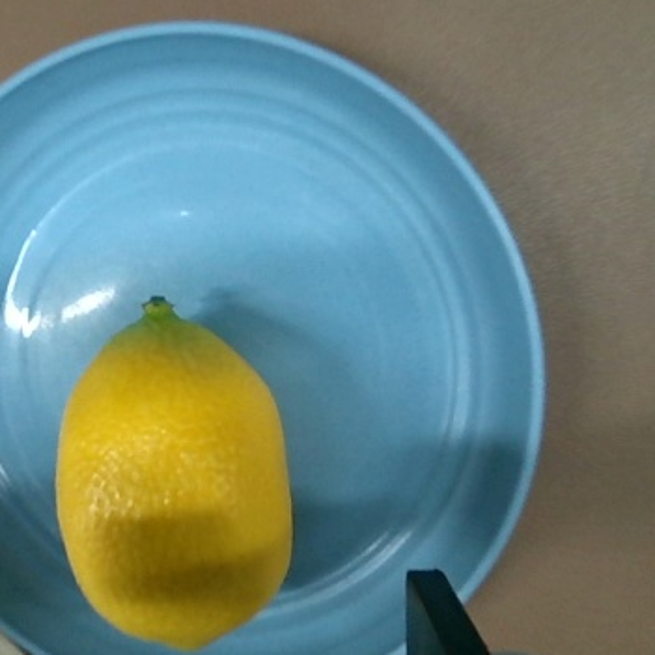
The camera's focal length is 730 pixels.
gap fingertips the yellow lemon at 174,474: 2.4 cm
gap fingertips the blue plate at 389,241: 10.5 cm
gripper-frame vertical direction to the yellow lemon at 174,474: up
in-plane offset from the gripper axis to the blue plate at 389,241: 5.3 cm right, 7.6 cm up
